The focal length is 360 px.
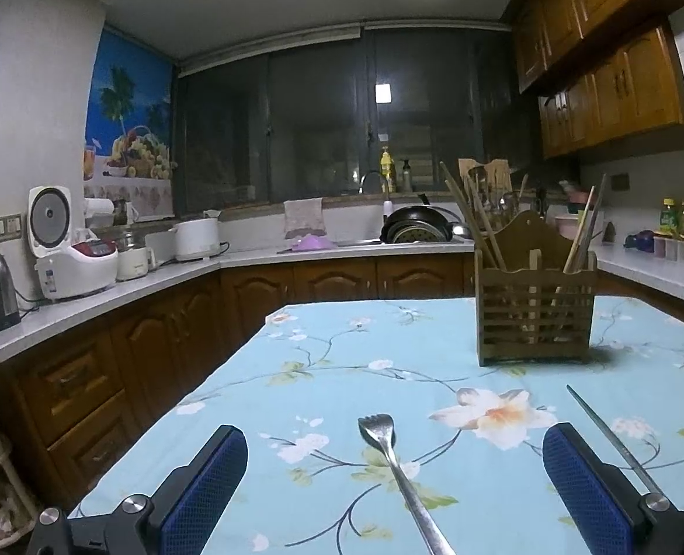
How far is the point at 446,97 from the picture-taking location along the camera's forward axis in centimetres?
184.9

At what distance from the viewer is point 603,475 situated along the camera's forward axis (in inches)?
2.52

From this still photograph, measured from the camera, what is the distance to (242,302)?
1504 mm

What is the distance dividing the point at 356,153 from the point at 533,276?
68.02 inches

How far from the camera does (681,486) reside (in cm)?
15.8

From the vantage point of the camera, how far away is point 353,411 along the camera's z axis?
362 mm

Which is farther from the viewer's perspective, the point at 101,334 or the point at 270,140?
the point at 270,140

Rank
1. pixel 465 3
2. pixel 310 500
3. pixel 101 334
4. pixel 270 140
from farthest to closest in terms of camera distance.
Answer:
pixel 270 140 → pixel 465 3 → pixel 101 334 → pixel 310 500

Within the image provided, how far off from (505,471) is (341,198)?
1778mm

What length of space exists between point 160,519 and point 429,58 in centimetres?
226.2

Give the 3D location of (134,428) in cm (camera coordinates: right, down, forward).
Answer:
(-57.6, 38.1, 84.2)

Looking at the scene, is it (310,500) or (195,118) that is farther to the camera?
(195,118)

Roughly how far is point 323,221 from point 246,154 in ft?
2.187

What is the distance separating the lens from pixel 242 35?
1781 mm

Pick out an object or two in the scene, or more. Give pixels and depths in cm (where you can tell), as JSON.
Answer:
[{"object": "floral blue tablecloth", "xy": [332, 380]}, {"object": "wooden slatted utensil holder", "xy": [534, 303], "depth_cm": 39.1}, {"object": "metal fork", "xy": [408, 494], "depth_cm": 23.1}, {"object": "pan", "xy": [422, 219], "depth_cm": 149.5}, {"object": "metal chopstick", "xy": [624, 452]}]

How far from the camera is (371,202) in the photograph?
1.866 metres

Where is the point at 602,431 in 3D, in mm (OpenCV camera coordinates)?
(231, 134, 255)

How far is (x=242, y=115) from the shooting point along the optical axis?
6.801 feet
